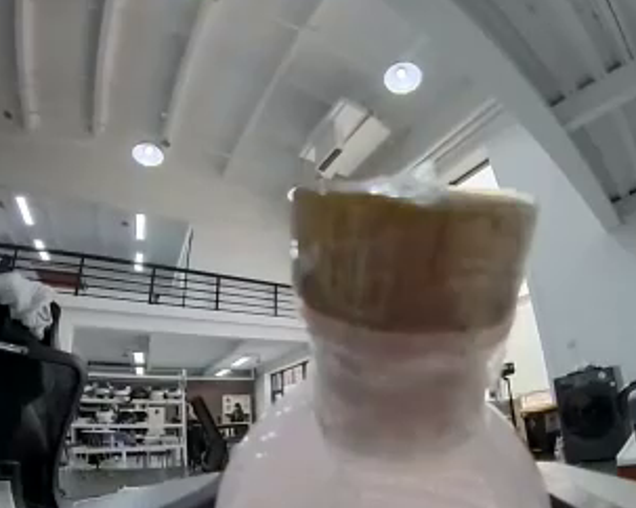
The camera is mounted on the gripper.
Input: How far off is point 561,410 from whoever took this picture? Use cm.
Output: ~222.6 centimeters
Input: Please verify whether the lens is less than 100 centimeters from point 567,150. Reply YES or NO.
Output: NO
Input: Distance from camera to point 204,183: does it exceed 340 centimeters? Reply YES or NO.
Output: YES
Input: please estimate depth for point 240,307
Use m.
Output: ~6.609 meters
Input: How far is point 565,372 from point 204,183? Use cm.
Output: ~744.5 centimeters
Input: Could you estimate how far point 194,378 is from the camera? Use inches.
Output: ~314.1 inches
